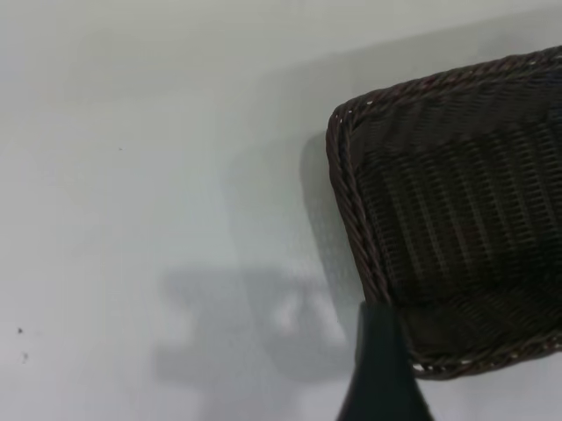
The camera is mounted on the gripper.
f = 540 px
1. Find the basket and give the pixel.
(439, 220)
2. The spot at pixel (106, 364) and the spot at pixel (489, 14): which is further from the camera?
The spot at pixel (489, 14).
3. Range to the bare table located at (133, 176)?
45.1 centimeters.
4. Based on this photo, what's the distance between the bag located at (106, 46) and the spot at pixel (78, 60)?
Not in the image.
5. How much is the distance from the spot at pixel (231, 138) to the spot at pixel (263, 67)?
7.0 centimeters.
